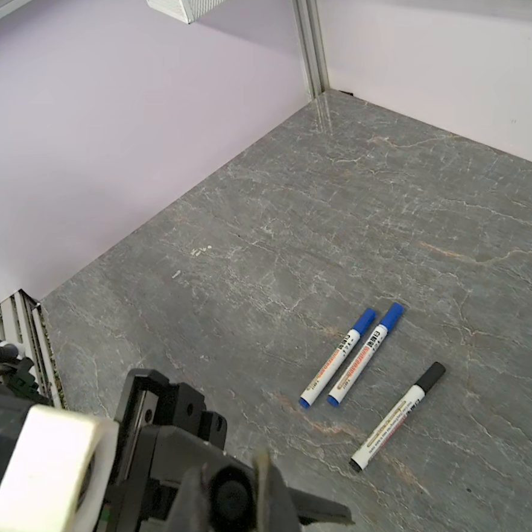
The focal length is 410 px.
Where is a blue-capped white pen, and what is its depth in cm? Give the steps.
Pixel: (343, 350)
Endpoints: (301, 405), (374, 310)
Apparent size = √((374 − 301)² + (405 − 310)²) = 120 px
True size ≈ 13.8 cm
Depth = focal length × true size / apparent size = 410 × 13.8 / 120 = 47.1 cm
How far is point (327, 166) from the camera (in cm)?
69.8
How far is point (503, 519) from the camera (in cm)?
34.4
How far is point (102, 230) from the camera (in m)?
0.777
